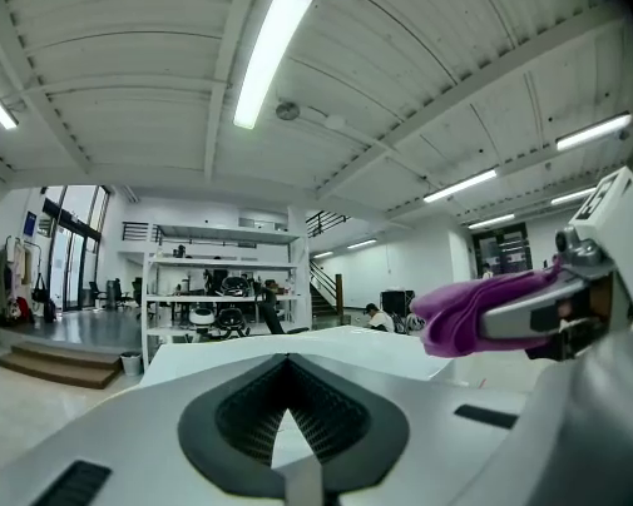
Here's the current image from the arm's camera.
* **point (x=265, y=306) distance to camera:** 1.41 m
* **camera range to point (x=354, y=256):** 6.14 m
* **camera distance point (x=144, y=134) minus point (x=161, y=353):** 1.27 m
